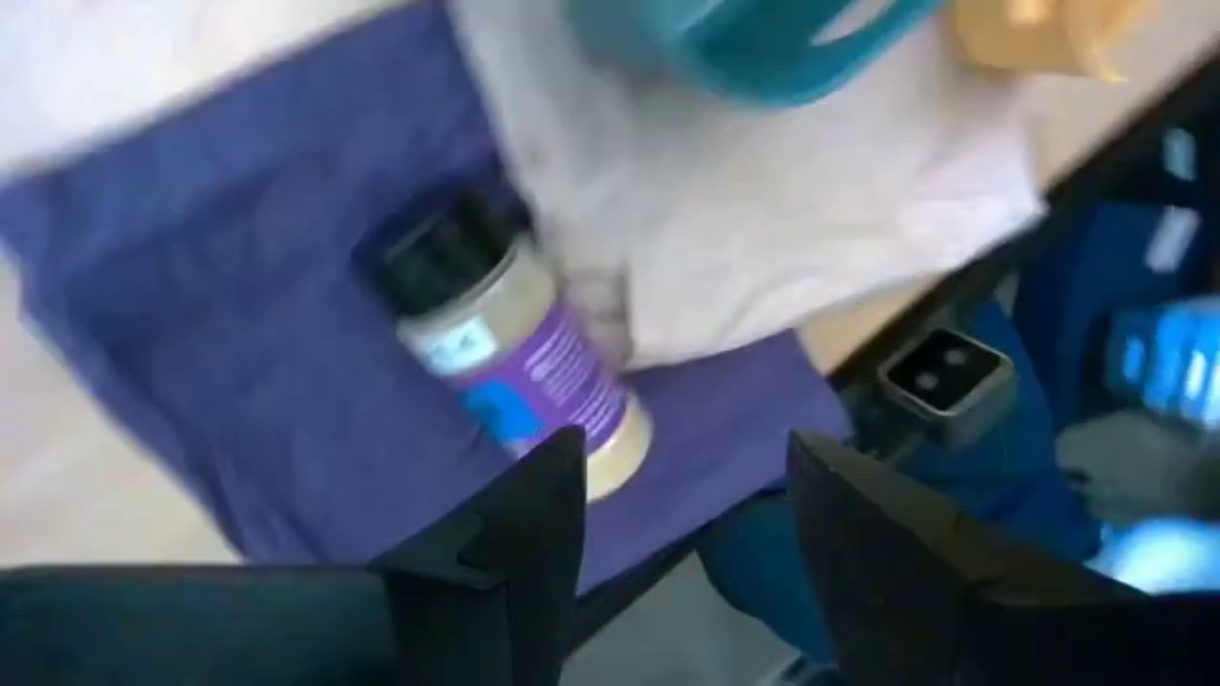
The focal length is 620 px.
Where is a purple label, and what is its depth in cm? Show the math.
Pixel: (548, 387)
Edge pixels: (496, 433), (600, 359)
Size in pixels = sqrt((600 - 496)**2 + (433 - 359)**2) = 128 px
Physical size ~ 4.1 cm
Distance from the camera = focal length * physical size / size in pixels = 620 * 4.1 / 128 = 19.9 cm
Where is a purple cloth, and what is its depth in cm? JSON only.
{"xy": [201, 302], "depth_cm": 18.2}
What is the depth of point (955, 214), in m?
0.276
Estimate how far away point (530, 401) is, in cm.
19.2
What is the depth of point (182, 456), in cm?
19.5
